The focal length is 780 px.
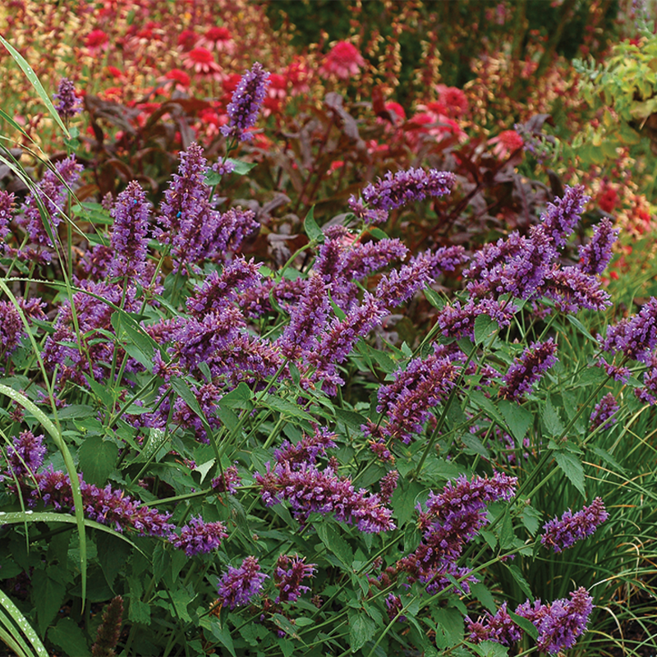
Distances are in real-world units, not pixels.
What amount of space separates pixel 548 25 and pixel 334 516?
30.4 feet

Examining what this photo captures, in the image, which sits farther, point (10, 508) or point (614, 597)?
point (614, 597)

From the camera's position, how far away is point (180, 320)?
1.74 m

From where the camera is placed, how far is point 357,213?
7.23ft

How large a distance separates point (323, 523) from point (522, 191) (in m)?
2.79

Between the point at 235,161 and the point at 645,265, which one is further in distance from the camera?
the point at 645,265

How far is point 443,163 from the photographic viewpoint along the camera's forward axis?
14.3 ft

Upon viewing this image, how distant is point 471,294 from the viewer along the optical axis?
5.81ft

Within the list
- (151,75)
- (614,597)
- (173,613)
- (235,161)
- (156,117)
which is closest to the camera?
(173,613)

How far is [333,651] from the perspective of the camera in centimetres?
213

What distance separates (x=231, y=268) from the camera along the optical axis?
1.58 m

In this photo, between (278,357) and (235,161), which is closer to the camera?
(278,357)

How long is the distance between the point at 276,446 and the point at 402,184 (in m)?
0.80

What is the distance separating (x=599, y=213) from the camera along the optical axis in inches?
170

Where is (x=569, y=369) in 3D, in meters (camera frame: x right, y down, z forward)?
(0.90, 0.15, 2.89)

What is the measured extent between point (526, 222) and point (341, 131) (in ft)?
4.47

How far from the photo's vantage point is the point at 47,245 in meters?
2.02

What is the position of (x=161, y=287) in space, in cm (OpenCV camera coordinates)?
(-40, -10, 188)

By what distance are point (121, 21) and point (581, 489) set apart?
709cm

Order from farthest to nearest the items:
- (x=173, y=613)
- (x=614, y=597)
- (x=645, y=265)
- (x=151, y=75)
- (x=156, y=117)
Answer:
(x=151, y=75), (x=645, y=265), (x=156, y=117), (x=614, y=597), (x=173, y=613)

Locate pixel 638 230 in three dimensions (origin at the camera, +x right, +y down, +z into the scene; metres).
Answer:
(2.14, -0.68, 5.36)

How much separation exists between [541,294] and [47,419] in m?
1.10

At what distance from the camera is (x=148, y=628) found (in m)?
1.88
